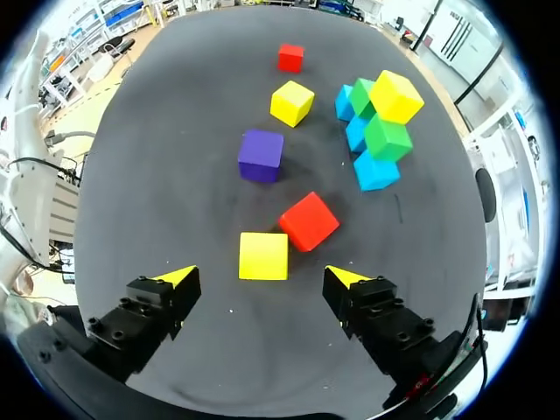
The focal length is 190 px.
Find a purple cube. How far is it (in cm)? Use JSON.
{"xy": [259, 157], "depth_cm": 12.8}
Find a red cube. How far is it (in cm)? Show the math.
Pixel: (308, 222)
Opposite edges: (294, 204), (322, 241)
Apparent size = sqrt((322 - 294)^2 + (241 - 204)^2) = 46 px
Actual size ≈ 3.0 cm
Depth = focal length * actual size / apparent size = 190 * 3.0 / 46 = 12.4 cm
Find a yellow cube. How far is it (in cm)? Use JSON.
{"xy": [292, 100], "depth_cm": 14.6}
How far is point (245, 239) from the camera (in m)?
0.113
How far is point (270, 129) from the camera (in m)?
0.171
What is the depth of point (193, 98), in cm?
18.0
